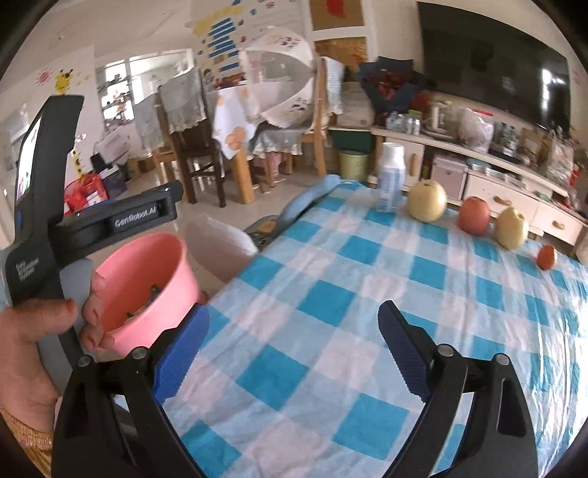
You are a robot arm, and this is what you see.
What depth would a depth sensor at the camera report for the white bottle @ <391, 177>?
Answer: Close to 371 mm.
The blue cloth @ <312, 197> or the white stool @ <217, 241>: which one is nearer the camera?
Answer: Should be the white stool.
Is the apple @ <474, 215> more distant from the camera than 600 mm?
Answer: No
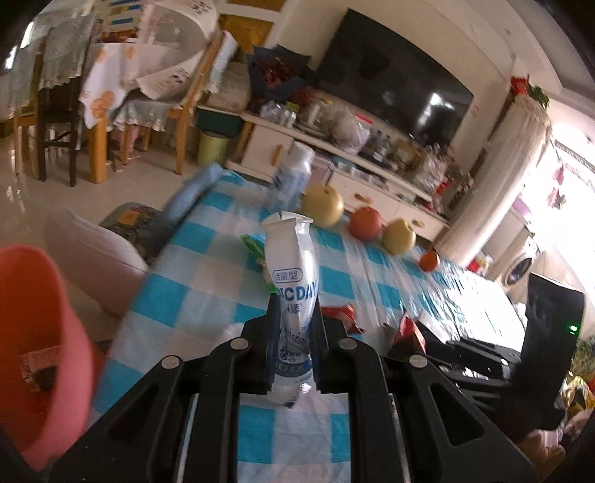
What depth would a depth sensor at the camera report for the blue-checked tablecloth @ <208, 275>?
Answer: Close to 257 mm.
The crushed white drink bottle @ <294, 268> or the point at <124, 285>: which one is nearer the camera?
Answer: Should be the crushed white drink bottle @ <294, 268>.
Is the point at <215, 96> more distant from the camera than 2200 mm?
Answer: No
